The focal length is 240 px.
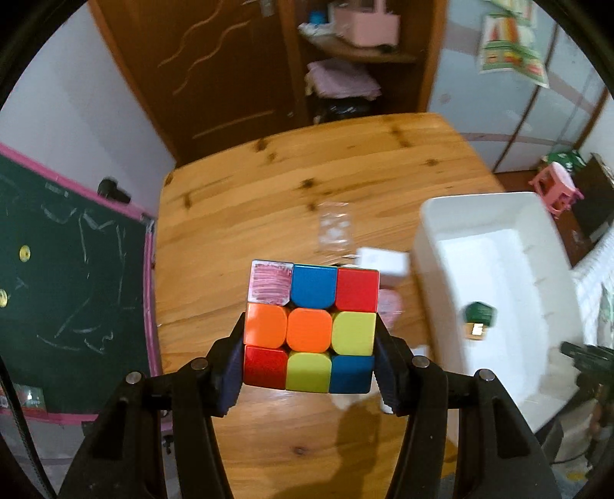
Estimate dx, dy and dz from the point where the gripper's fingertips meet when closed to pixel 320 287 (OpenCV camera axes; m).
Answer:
(0.005, -0.023, -0.038)

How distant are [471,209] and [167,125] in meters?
1.52

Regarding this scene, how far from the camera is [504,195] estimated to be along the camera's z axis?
0.24 metres

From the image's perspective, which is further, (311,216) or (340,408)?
(311,216)

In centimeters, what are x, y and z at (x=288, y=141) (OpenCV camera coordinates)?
(-3.8, -22.7, 42.5)

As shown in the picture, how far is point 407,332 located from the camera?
26.9 cm

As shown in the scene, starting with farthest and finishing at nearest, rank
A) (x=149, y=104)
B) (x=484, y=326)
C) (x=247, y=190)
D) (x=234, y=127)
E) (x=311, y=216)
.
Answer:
(x=234, y=127) → (x=149, y=104) → (x=247, y=190) → (x=311, y=216) → (x=484, y=326)

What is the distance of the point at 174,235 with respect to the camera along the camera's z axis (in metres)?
0.36

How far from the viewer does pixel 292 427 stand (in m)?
0.24

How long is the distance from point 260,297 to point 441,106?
3.331 ft

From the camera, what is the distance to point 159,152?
110.0 cm

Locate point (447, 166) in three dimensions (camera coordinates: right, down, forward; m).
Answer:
(0.267, -0.171, 0.369)

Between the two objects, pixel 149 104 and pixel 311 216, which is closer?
pixel 311 216

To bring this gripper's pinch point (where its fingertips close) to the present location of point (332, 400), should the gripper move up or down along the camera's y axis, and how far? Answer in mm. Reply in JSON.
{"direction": "down", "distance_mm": 139}

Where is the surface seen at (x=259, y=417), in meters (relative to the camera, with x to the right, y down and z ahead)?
(-0.061, 0.203, 0.243)

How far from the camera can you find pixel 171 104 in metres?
0.96

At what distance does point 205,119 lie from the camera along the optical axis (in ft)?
3.75

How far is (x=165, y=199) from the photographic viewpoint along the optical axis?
401 millimetres

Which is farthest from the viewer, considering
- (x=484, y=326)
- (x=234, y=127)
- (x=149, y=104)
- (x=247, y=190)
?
(x=234, y=127)

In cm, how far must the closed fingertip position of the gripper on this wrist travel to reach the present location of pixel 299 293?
4.2

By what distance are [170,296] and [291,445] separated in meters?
0.28

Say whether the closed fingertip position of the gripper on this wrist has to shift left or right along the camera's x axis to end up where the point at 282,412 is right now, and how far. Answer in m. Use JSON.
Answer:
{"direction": "left", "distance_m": 0.031}

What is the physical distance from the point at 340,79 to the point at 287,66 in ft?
1.22

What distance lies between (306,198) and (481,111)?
102.2cm

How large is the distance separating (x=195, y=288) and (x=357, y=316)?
0.971ft

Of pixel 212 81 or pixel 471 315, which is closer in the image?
pixel 471 315

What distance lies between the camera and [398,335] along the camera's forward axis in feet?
0.88
